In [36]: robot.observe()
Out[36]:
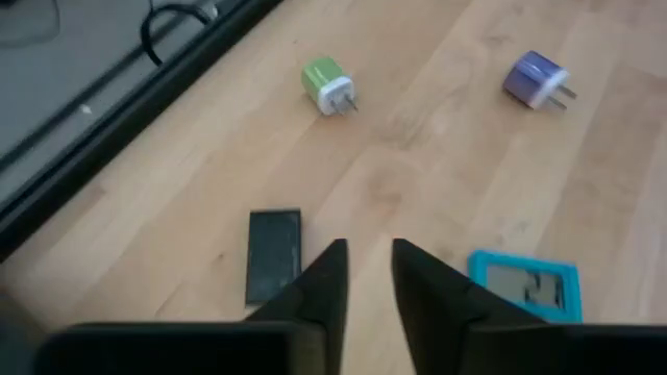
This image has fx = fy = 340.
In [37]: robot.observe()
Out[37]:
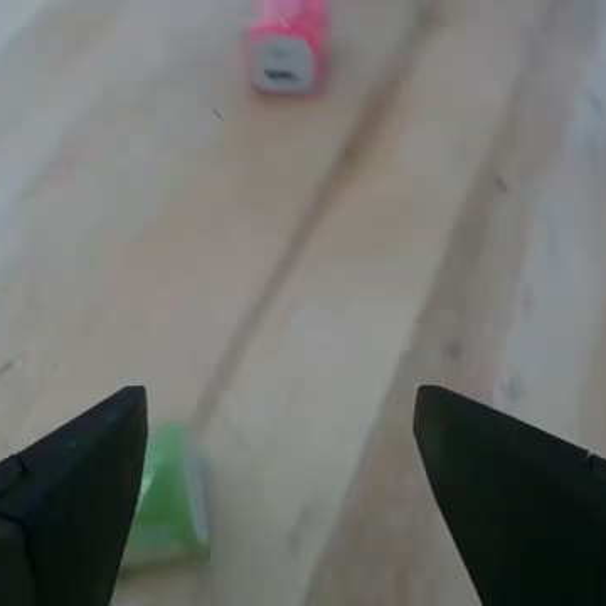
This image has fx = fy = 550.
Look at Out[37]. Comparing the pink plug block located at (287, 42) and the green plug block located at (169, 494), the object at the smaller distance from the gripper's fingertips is the green plug block.
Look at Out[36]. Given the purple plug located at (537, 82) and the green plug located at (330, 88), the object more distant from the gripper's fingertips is the purple plug.
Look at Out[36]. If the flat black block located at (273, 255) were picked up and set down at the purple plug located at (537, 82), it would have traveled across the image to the right.
